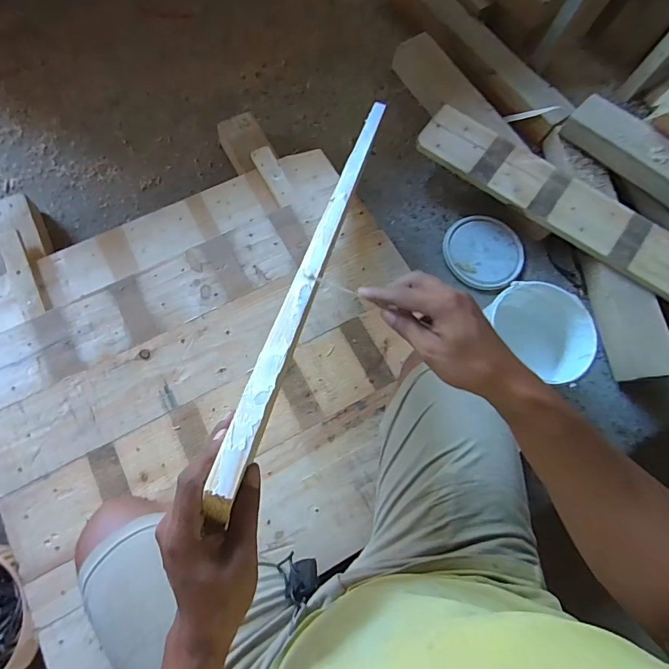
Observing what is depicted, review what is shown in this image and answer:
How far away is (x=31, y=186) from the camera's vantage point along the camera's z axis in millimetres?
928

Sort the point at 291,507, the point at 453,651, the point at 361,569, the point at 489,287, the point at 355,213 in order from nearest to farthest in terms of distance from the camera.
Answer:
the point at 453,651, the point at 361,569, the point at 291,507, the point at 355,213, the point at 489,287

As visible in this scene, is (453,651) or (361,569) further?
(361,569)

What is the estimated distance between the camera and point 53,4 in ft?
3.866

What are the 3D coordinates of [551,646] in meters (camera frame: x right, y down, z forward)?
(0.115, 0.167, 0.254)

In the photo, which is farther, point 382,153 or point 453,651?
point 382,153

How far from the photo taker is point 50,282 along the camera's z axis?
78.0 cm

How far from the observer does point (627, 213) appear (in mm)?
992

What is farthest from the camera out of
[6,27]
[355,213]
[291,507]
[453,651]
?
[6,27]

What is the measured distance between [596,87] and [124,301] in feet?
4.383

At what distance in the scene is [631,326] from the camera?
0.966 meters

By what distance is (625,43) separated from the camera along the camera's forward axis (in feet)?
3.978

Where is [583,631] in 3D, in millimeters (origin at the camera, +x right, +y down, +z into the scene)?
(142, 171, 274)

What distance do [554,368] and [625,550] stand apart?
57.6 cm

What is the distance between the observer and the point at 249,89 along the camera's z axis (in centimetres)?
108.0

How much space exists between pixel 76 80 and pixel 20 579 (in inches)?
44.74

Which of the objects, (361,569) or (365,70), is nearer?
(361,569)

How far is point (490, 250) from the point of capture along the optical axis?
1.017 metres

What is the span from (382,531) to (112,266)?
26.65 inches

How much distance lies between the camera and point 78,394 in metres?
0.697

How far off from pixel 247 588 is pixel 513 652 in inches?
6.74

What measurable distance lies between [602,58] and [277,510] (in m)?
1.487

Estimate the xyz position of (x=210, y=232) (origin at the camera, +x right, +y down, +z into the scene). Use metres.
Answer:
(-0.260, -0.212, 0.845)
